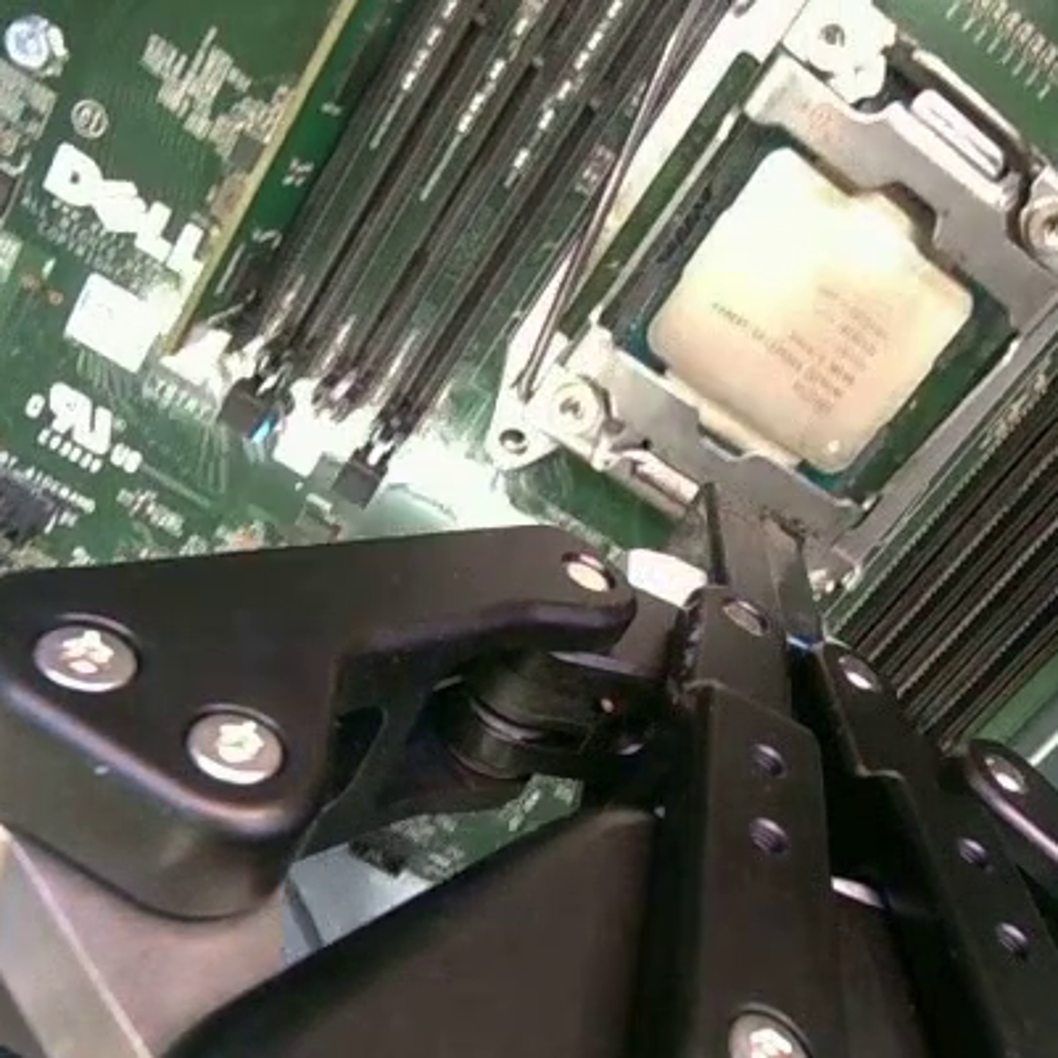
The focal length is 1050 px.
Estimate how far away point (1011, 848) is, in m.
0.111
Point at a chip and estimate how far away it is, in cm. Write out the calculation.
Position in the image: (808, 317)
Opposite edges: (717, 433), (893, 205)
Span in the image = √((893 - 717)² + (433 - 205)²) = 288 px
Actual span ≈ 4.6 cm
Distance = focal length · actual span / span in the image = 1050 · 4.6 / 288 = 16.8 cm
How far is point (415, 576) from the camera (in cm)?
9.8
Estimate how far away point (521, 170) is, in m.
0.168
